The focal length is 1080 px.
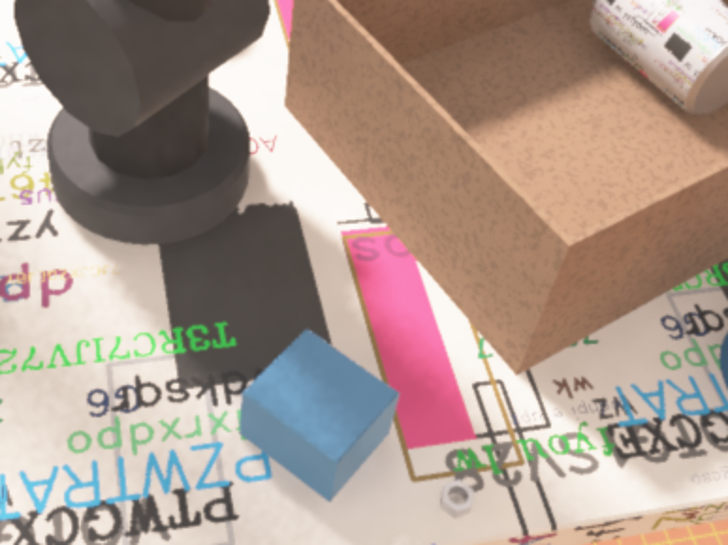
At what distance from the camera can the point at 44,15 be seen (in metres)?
0.568

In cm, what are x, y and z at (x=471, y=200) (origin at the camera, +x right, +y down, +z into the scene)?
(6.0, -4.1, 60.8)

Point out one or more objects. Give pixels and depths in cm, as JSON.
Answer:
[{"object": "block", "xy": [316, 414], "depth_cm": 55.9}, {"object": "can", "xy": [676, 32], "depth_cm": 76.2}]

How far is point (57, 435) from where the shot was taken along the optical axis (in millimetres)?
583

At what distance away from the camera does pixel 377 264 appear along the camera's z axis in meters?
0.683

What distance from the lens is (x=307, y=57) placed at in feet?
2.307

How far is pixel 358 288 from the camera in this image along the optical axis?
66.9cm

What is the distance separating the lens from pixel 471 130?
76.5 centimetres

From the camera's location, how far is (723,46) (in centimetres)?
74.6

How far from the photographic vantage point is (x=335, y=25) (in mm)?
656
